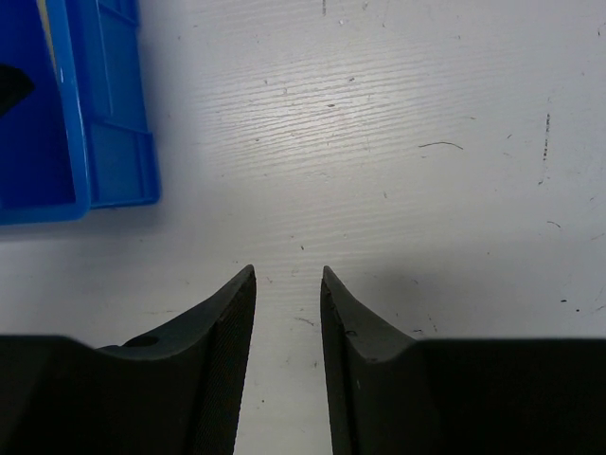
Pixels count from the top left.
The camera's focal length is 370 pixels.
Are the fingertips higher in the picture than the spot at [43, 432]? yes
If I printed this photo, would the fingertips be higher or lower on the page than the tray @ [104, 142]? lower
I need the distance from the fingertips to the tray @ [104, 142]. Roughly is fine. ~153 mm
